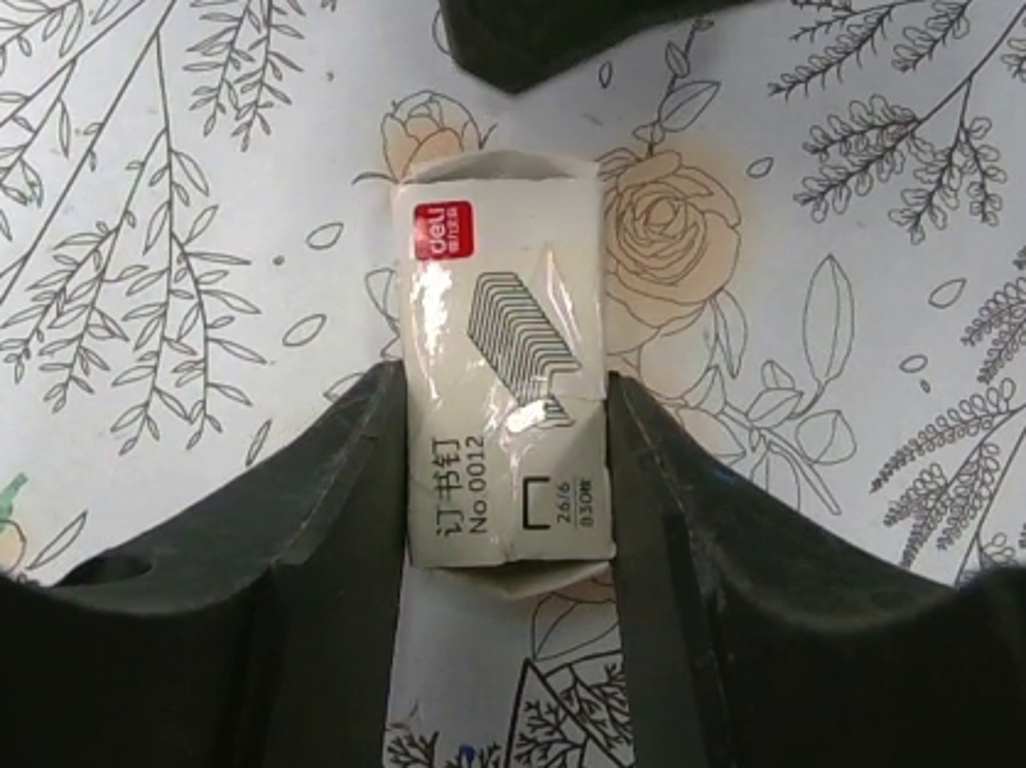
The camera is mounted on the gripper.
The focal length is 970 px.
Question: length the small white box located at (497, 226) please
Answer: 5.9 centimetres

Question: The small white box located at (497, 226): how wide?
Answer: 2.8 centimetres

Question: please estimate depth for the small white box located at (497, 226)
Answer: 13.7 centimetres

Question: Could you estimate how far the red label located at (443, 226) is from the camera?
Answer: 13.7 centimetres

